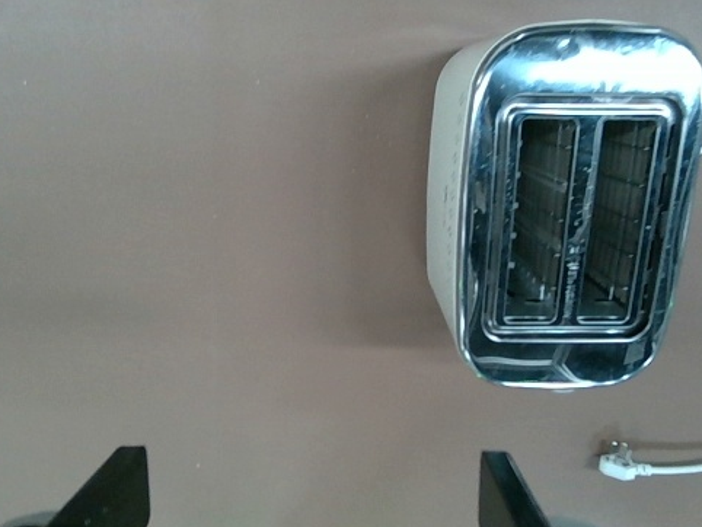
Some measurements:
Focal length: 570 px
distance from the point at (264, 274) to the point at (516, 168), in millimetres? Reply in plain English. About 288mm, straight-line.
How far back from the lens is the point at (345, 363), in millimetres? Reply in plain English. About 594mm.
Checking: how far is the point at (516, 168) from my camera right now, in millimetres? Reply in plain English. The depth is 361mm.
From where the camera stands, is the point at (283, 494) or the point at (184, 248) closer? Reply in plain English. That's the point at (184, 248).
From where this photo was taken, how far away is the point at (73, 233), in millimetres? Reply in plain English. Roughly 547mm.
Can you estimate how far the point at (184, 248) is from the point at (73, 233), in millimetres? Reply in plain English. Straight line: 107mm.
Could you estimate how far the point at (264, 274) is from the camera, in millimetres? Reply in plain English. Looks like 563mm.
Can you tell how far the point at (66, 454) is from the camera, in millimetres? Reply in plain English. That's 621mm.
